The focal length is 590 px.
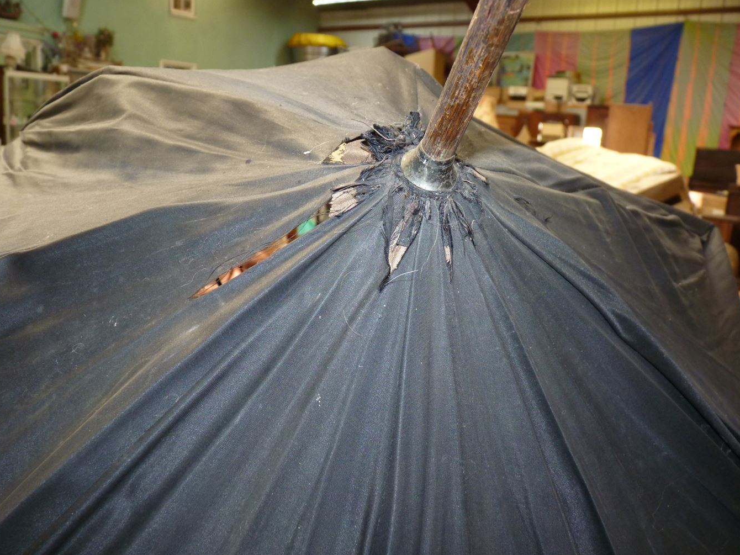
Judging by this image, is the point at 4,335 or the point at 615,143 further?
the point at 615,143

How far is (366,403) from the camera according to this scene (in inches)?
32.3

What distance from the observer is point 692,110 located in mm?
7763

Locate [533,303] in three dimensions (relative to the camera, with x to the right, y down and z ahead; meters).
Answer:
(0.27, 0.04, 0.96)

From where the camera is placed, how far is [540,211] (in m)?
1.17

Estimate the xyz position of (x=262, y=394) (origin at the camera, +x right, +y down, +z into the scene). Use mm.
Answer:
(-146, 158, 803)

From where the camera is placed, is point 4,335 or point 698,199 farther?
point 698,199

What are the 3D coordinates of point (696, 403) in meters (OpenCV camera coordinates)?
(0.56, 0.22, 1.01)

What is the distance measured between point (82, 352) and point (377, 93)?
914 mm

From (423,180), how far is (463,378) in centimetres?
31

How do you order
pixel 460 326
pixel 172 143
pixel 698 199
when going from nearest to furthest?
pixel 460 326 < pixel 172 143 < pixel 698 199

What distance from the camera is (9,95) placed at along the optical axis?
17.7 feet

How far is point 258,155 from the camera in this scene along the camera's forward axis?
1.19 metres

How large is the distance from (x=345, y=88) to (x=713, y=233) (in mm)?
1159

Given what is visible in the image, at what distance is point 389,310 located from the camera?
866 millimetres

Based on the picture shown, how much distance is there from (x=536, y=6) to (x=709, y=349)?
29.2ft

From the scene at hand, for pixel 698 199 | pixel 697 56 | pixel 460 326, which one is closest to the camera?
pixel 460 326

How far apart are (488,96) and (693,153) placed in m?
5.02

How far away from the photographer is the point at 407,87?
1.53 metres

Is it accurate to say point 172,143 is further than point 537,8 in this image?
No

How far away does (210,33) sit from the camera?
8586 millimetres

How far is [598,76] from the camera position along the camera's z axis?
836 centimetres

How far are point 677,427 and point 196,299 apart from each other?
0.84m
